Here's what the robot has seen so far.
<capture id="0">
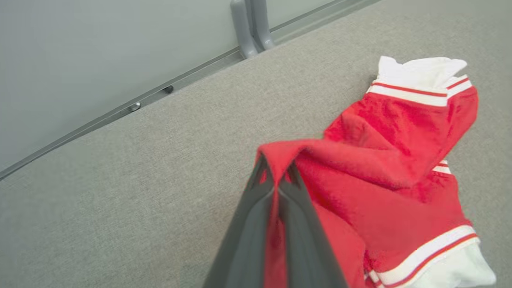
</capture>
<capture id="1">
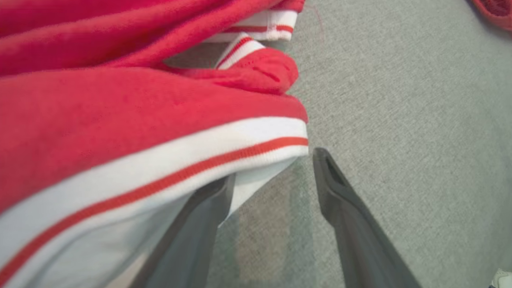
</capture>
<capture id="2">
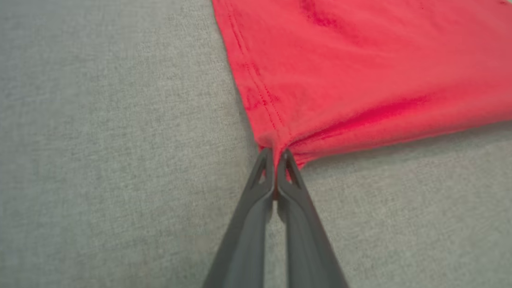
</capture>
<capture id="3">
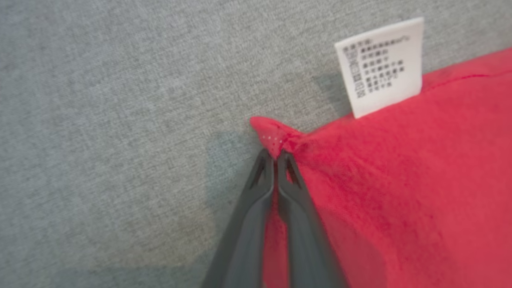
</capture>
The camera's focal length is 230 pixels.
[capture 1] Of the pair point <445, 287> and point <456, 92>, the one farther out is point <456, 92>.
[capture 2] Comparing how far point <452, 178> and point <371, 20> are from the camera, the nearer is point <452, 178>.
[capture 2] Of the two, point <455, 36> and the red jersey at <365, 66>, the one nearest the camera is the red jersey at <365, 66>.
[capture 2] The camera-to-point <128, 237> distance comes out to 11.8 centimeters.
